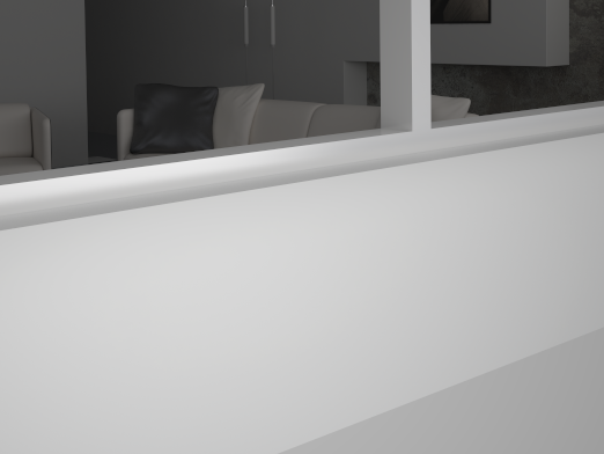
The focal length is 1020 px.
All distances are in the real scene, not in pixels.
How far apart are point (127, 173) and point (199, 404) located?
0.89m

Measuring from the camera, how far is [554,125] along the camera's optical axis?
3.29 meters

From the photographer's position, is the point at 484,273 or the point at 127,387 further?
the point at 484,273

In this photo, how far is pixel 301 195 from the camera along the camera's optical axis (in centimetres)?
298

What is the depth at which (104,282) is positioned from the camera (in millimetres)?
2534

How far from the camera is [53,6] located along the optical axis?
826 cm

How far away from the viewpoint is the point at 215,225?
277 cm

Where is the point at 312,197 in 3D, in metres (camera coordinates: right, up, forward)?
(0.03, 0.09, 3.02)

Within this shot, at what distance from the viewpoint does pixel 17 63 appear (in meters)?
8.11

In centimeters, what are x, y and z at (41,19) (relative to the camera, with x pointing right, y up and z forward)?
(-217, 171, 820)

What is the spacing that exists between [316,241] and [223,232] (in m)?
0.36

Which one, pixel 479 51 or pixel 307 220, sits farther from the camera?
pixel 479 51

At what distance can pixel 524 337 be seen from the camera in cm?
389

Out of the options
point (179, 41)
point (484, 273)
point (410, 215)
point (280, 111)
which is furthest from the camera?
point (179, 41)

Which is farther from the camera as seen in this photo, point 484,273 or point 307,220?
point 484,273

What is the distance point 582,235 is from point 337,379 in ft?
4.55

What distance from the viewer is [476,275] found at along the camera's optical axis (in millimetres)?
3635

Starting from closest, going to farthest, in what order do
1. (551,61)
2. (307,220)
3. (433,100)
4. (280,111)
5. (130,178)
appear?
1. (130,178)
2. (307,220)
3. (433,100)
4. (280,111)
5. (551,61)

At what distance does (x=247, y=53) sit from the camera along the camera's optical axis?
8876mm

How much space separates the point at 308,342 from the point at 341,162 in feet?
2.25

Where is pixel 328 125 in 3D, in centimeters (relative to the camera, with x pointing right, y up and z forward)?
(16, 60, 611)

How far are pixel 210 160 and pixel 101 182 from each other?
0.30 meters

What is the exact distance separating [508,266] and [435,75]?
4522 millimetres
